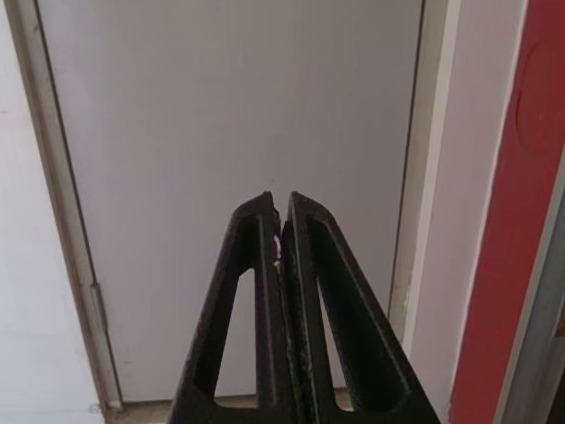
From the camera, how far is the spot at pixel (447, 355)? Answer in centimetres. 117.5 cm
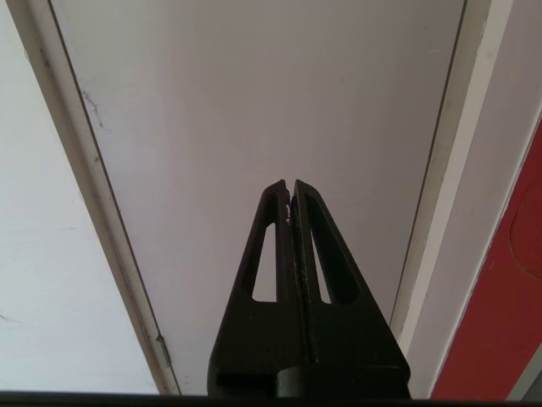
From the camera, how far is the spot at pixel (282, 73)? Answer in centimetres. 49.7 cm
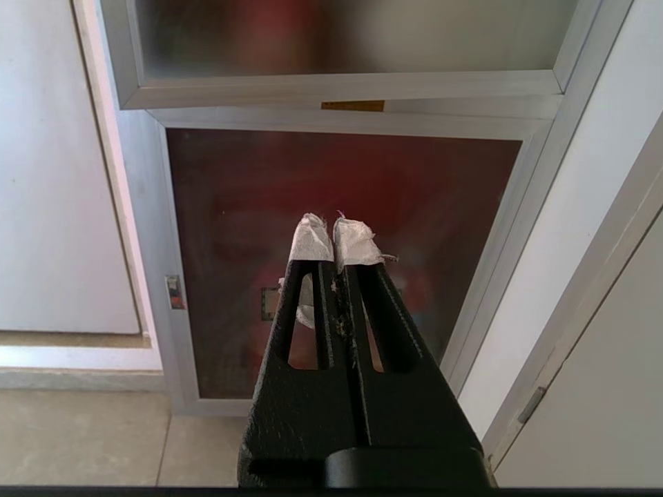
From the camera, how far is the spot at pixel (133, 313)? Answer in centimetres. 114.8 cm
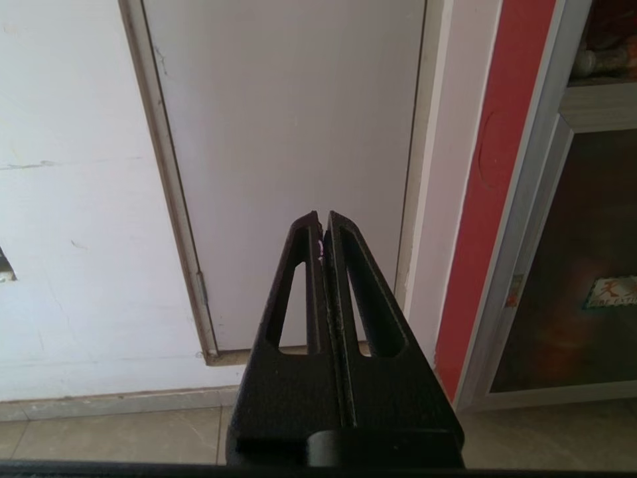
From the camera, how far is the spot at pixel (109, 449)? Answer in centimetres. 119.9 cm
